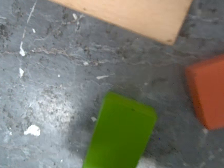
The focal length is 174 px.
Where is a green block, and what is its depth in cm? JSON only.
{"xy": [117, 147], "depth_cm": 9.6}
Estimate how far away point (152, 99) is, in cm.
10.2
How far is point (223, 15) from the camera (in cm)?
8.6
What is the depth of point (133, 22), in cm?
8.2
